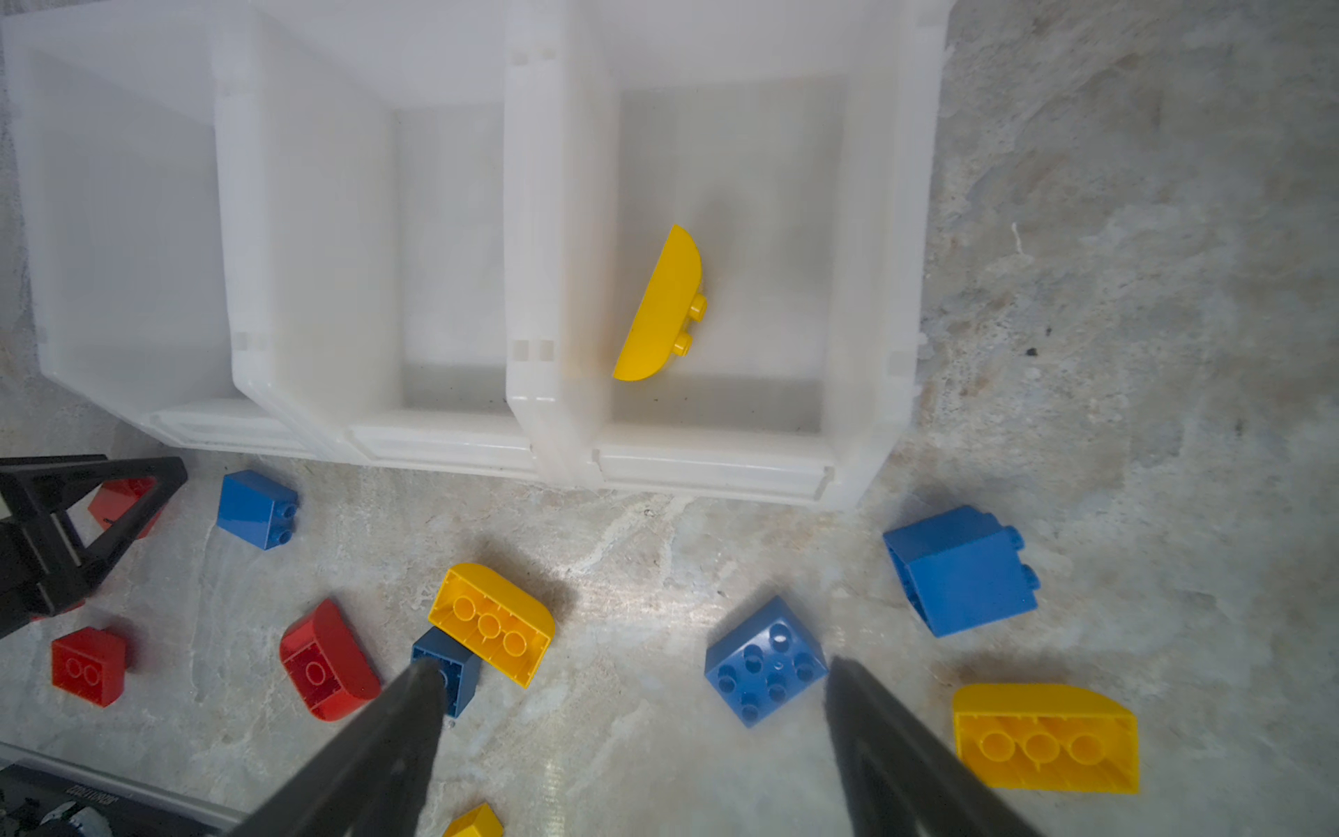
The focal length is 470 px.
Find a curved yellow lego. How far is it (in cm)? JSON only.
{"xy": [671, 300], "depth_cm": 19.3}
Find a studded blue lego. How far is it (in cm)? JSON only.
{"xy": [258, 507], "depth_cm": 27.5}
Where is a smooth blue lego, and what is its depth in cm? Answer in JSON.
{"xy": [969, 585], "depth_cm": 18.6}
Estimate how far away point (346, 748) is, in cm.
7.0
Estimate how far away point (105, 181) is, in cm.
22.3
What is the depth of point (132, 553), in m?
0.321
